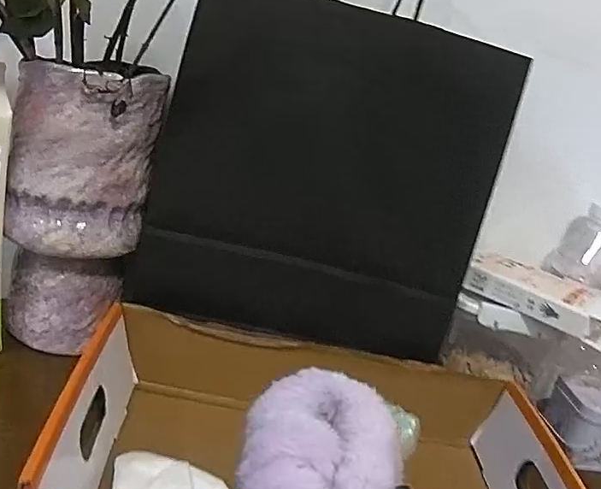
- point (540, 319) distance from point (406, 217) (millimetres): 140
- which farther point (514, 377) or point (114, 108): point (514, 377)
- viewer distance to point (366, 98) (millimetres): 461
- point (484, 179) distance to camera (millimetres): 468
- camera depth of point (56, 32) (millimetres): 436
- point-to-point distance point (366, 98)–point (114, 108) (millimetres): 183
